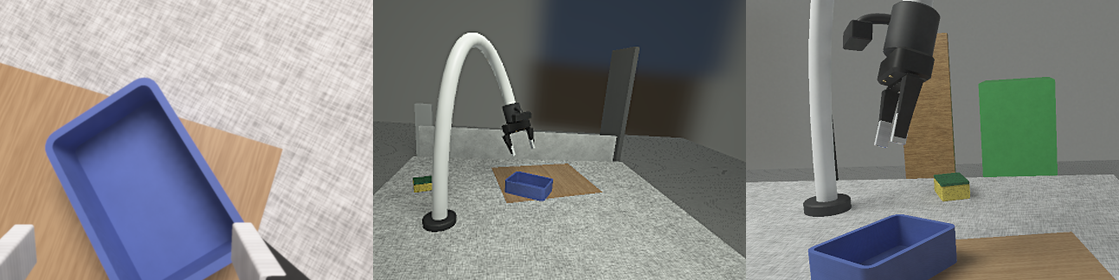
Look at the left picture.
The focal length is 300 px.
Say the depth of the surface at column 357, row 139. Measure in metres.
The surface at column 357, row 139 lies at roughly 0.280 m from the camera.
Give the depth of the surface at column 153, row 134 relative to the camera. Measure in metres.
The surface at column 153, row 134 sits 0.292 m from the camera.
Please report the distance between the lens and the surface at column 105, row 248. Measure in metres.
The range from the camera to the surface at column 105, row 248 is 0.239 m.
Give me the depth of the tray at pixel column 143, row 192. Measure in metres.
Seen from the camera, the tray at pixel column 143, row 192 lies at a depth of 0.284 m.
